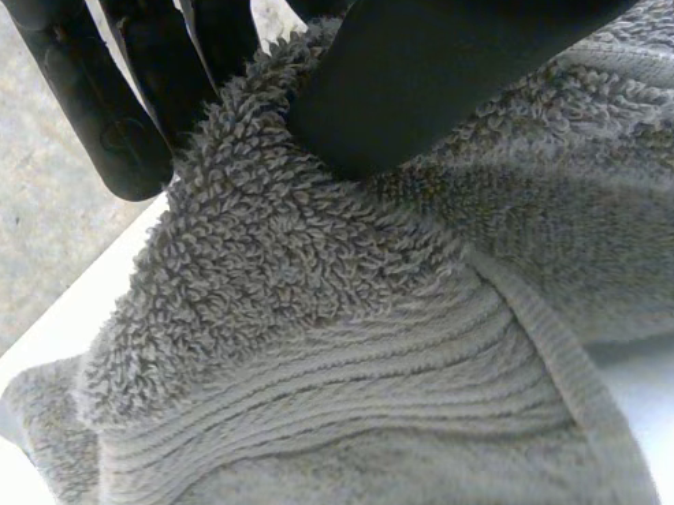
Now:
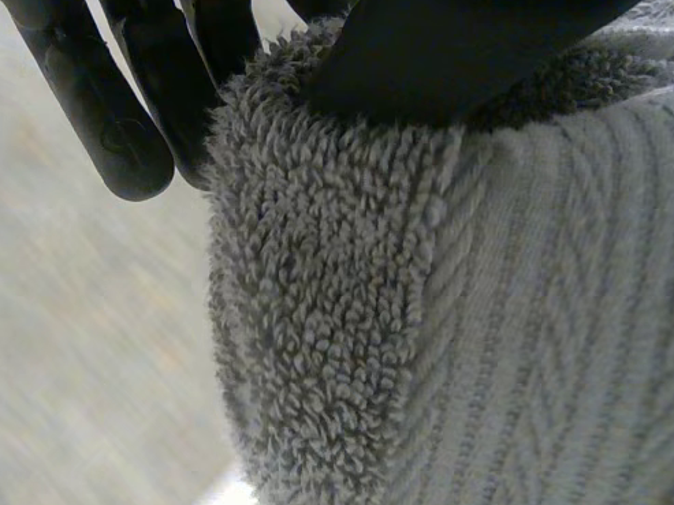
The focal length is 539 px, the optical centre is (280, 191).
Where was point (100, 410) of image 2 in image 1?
out of view
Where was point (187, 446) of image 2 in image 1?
out of view
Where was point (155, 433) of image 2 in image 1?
out of view
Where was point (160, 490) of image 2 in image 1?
out of view
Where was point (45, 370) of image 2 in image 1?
out of view
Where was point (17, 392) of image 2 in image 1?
out of view
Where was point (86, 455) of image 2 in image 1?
out of view
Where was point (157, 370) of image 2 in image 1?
out of view
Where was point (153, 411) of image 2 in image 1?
out of view
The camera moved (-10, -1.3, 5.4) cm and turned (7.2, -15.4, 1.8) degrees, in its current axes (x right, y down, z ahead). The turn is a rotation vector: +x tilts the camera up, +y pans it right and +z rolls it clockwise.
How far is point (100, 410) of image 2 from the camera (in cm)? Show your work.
Match in image 1: out of view, so can't triangulate
Depth ≈ 56.2 cm
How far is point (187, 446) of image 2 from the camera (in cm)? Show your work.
Match in image 1: out of view, so can't triangulate
Depth ≈ 58.4 cm
